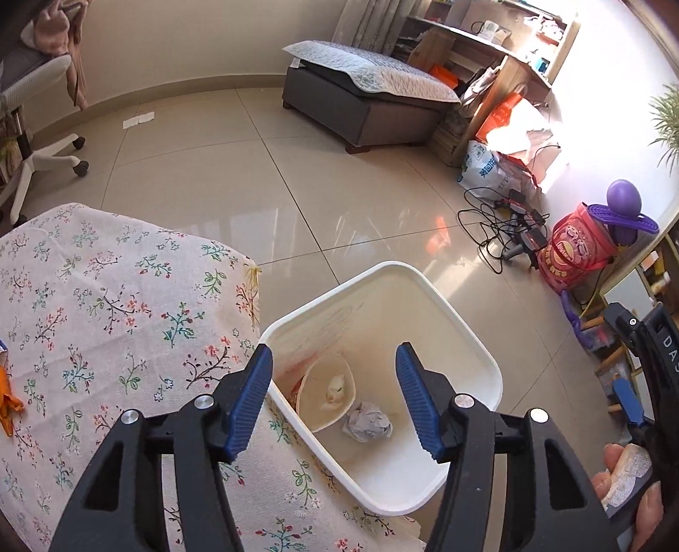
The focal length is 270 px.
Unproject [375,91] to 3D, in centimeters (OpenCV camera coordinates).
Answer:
(12.1, -61.0, 72.7)

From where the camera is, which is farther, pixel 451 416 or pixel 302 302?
pixel 302 302

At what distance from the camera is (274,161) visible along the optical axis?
0.842 metres

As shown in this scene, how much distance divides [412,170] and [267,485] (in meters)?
1.147

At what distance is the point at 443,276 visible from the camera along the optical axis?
0.726 m

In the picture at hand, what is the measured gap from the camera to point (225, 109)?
1.036 meters

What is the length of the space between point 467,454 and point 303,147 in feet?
3.441

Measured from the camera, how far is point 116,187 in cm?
61.2

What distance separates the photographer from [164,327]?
196 mm

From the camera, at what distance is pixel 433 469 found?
0.687 ft

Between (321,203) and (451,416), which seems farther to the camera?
(321,203)

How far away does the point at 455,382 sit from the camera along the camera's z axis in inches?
12.79

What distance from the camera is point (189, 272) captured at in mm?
240

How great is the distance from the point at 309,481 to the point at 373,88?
97.1 cm

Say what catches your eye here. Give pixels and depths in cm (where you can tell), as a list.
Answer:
- office chair [23, 141]
- grey ottoman [366, 100]: 80.5 cm
- floral cloth [114, 309]: 19.2 cm
- white plastic trash bin [476, 346]: 28.5 cm
- crumpled paper ball [367, 426]: 37.2 cm
- red snack bucket [575, 250]

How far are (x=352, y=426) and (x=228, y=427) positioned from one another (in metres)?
0.379

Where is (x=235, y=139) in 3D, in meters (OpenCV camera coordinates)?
(-0.395, -0.529, 0.882)

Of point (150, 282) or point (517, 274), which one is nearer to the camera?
point (150, 282)
